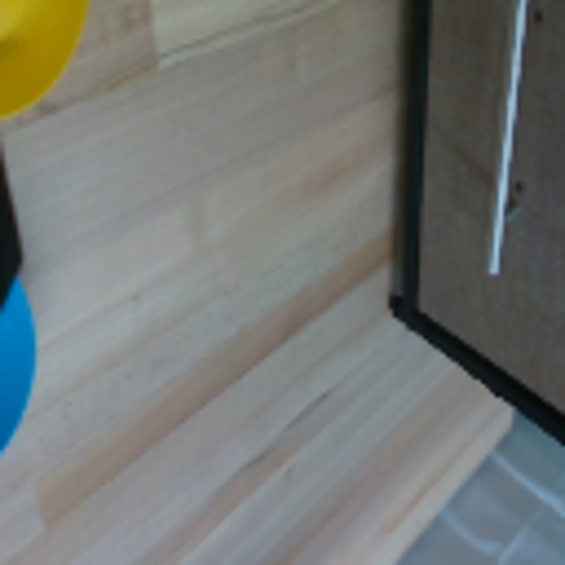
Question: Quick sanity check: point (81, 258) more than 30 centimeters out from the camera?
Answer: yes

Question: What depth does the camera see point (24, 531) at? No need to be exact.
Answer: approx. 43 centimeters

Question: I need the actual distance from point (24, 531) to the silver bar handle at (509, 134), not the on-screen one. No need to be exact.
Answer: approx. 48 centimeters

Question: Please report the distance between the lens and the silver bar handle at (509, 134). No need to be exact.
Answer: approx. 50 centimeters

